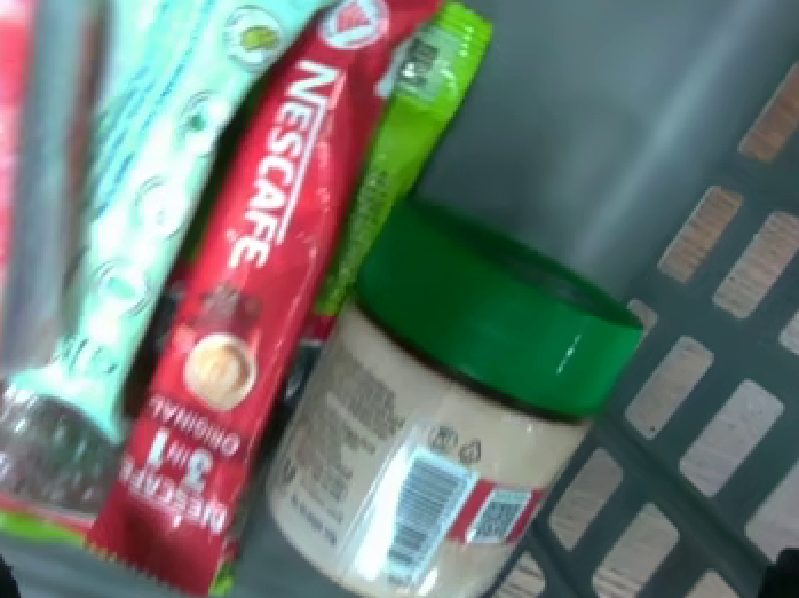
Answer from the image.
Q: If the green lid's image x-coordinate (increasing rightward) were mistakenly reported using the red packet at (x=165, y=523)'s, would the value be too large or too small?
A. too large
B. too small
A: B
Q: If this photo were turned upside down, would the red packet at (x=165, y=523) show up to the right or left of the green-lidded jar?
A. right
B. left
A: A
